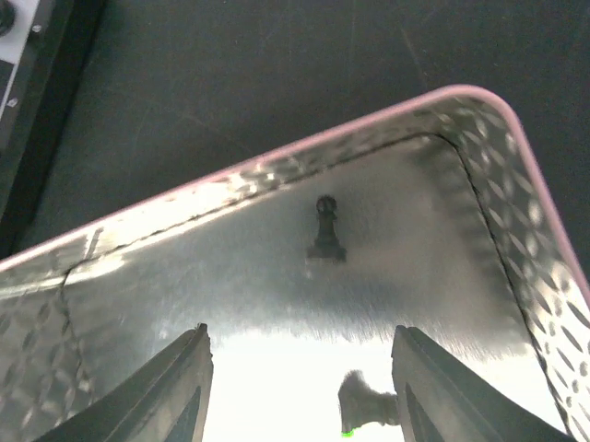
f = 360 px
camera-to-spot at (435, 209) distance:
5.1 in.
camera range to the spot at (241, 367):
5.5 in.
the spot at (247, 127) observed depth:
5.7 in.
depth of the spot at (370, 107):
5.4 in.
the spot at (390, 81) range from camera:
5.3 in.
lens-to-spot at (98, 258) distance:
5.9 in.
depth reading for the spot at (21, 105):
5.7 in.
